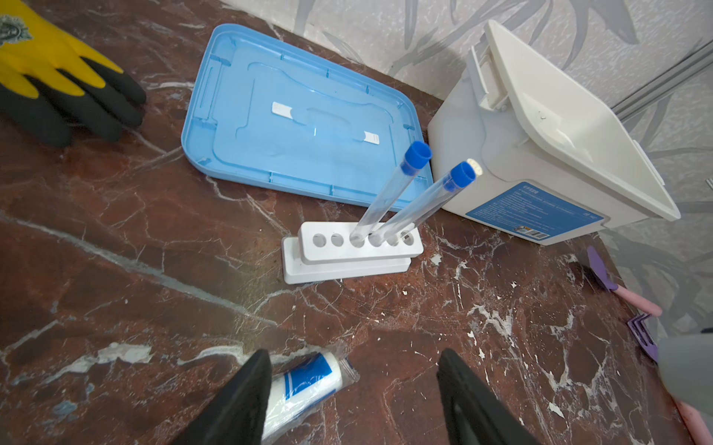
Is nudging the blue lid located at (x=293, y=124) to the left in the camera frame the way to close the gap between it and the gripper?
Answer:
no
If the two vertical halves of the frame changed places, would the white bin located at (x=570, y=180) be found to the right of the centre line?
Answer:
no
